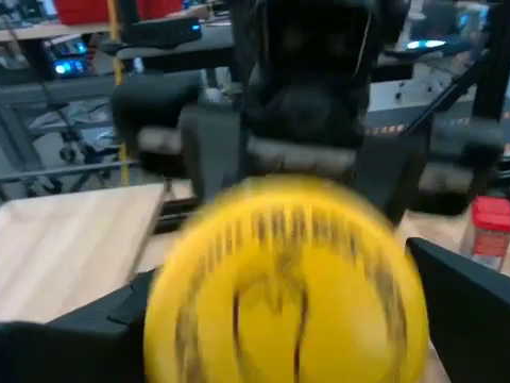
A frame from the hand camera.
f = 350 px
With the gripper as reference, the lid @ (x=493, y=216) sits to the right.
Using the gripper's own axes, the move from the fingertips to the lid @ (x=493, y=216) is 245 mm to the right, 113 mm down and 292 mm forward.
